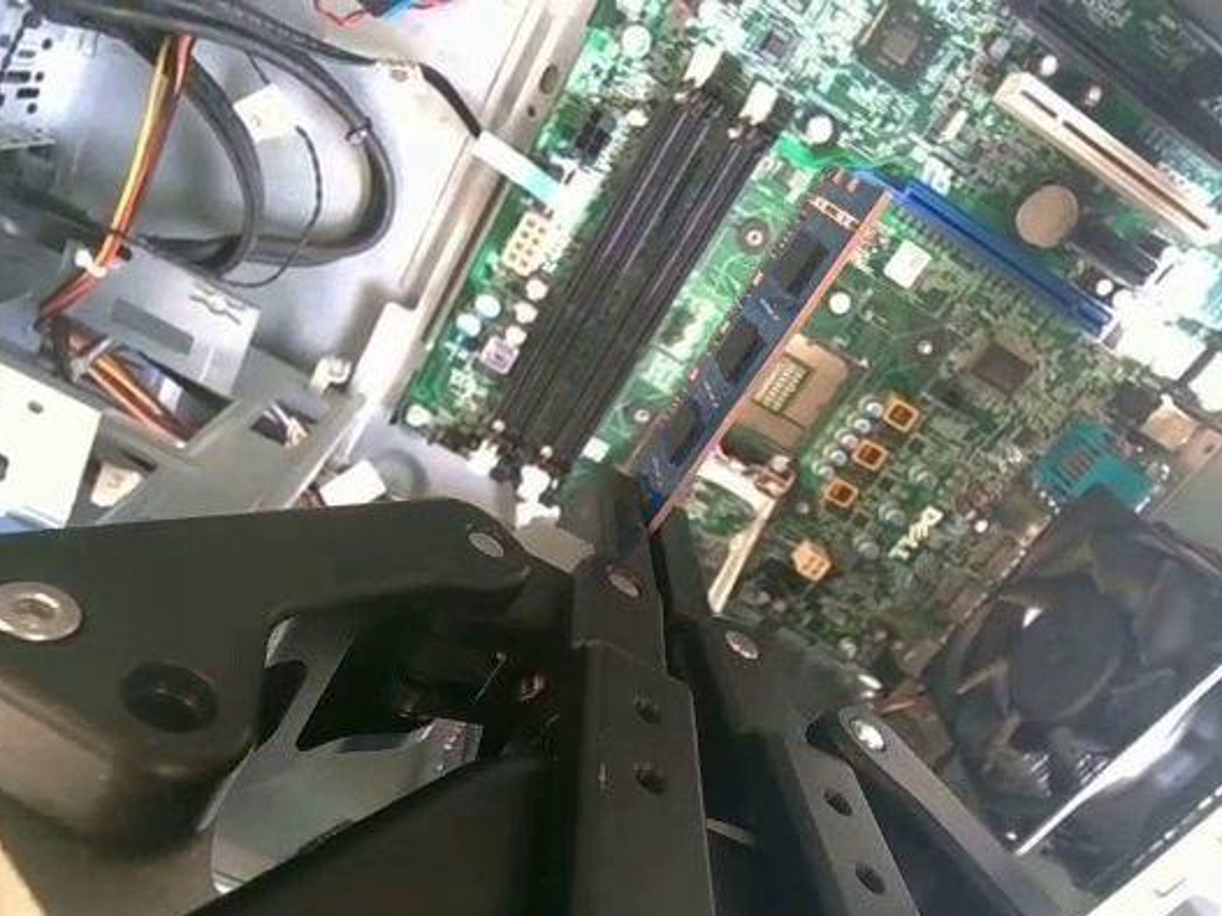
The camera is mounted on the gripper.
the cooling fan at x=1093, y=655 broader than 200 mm no
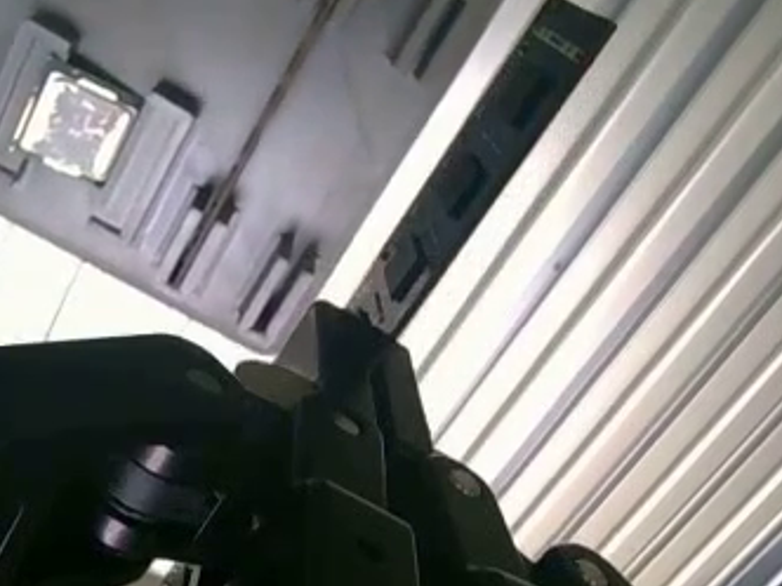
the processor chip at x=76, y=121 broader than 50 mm no
